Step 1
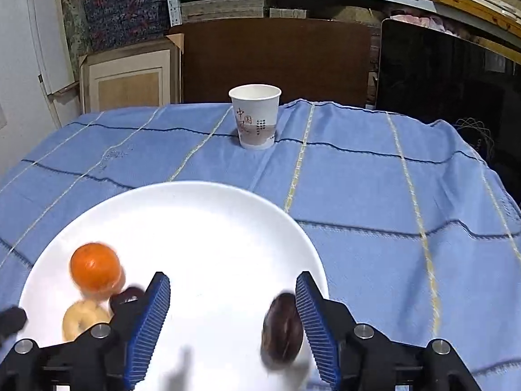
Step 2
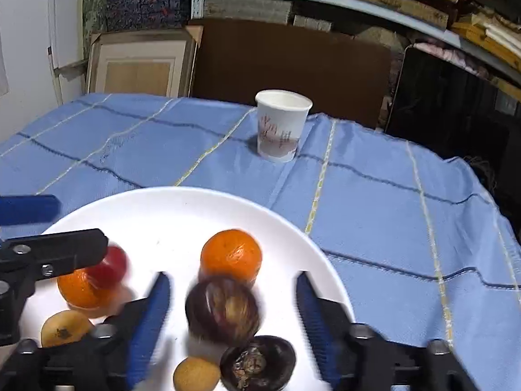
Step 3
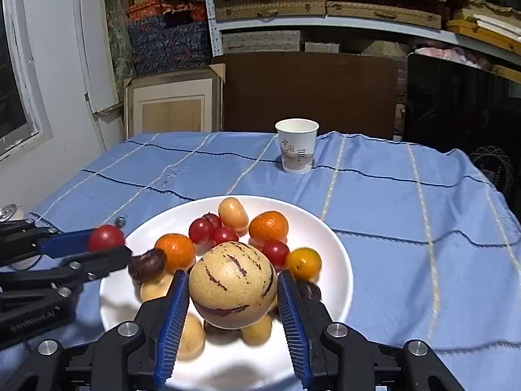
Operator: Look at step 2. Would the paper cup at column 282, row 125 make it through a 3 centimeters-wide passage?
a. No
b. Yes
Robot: a
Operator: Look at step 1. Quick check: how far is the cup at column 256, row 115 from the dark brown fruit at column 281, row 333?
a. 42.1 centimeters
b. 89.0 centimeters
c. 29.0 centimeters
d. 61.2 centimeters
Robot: c
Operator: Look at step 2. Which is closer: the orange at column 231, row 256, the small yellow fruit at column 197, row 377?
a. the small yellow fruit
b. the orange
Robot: a
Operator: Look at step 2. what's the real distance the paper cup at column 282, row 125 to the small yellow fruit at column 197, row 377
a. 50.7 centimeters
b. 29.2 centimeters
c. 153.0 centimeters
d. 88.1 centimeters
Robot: b
